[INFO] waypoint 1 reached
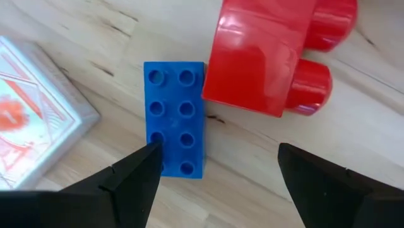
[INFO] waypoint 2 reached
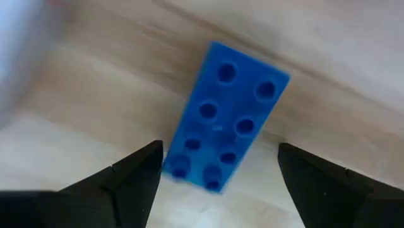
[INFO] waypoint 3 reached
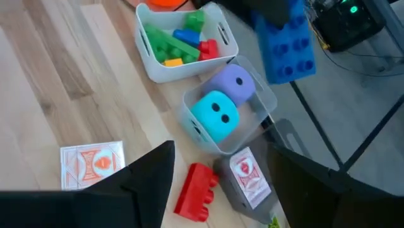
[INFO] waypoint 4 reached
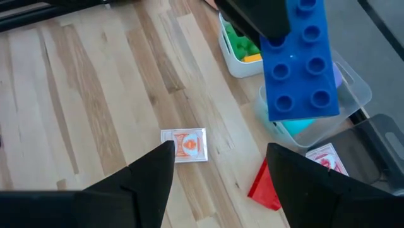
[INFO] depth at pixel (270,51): 0.106 meters.
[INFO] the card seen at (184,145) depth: 0.409 meters.
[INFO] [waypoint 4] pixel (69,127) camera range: 0.424 meters.
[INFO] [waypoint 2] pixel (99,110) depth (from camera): 0.107 meters.
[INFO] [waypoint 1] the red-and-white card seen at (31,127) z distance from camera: 0.118 meters.
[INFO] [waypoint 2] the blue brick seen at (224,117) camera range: 0.091 meters.
